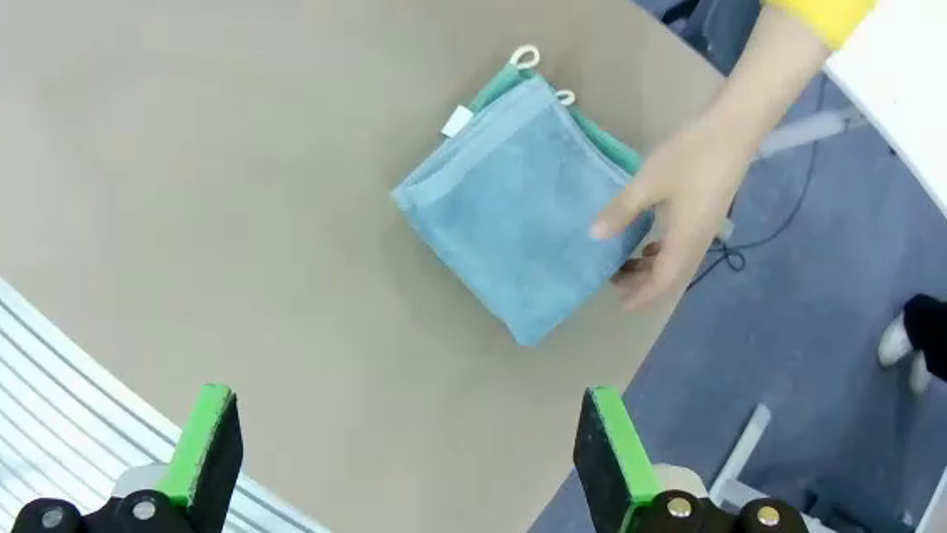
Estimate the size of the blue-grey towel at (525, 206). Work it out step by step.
Real size ≈ 17.5 cm
Edge pixels: (460, 132), (598, 288)
Apparent size = √((598 − 460)² + (288 − 132)²) = 208 px
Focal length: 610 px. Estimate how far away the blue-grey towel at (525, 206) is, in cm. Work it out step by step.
Depth = focal length × real size ÷ apparent size = 610 × 17.5 ÷ 208 = 51.3 cm
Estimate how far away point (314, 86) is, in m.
0.539
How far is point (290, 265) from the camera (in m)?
0.524
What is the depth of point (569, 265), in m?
0.505
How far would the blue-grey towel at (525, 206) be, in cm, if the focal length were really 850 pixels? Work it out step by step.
Depth = focal length × real size ÷ apparent size = 850 × 17.5 ÷ 208 = 71.5 cm
